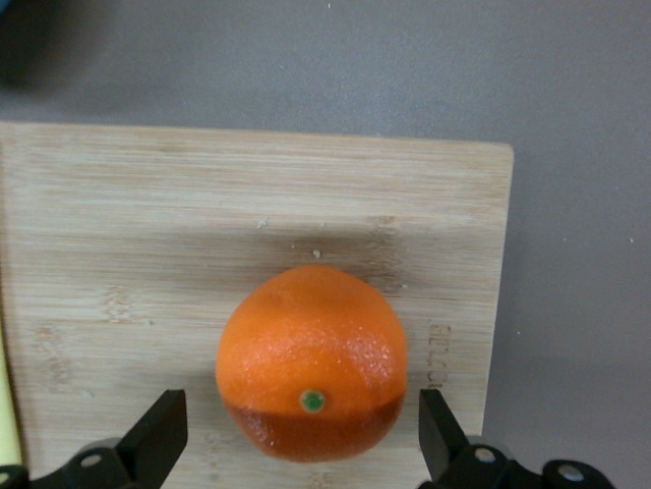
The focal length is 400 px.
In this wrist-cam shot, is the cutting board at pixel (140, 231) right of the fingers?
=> no
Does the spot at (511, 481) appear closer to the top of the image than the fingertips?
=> No.
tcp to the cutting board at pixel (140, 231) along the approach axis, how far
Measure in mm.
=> Around 21 mm forward.
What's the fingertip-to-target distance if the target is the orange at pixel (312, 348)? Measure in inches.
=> I estimate 2.0 in.
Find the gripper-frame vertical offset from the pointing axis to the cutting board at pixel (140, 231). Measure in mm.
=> Move 68 mm up.
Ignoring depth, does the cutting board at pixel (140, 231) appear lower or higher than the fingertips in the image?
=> In the image, the cutting board at pixel (140, 231) appears higher than the fingertips.
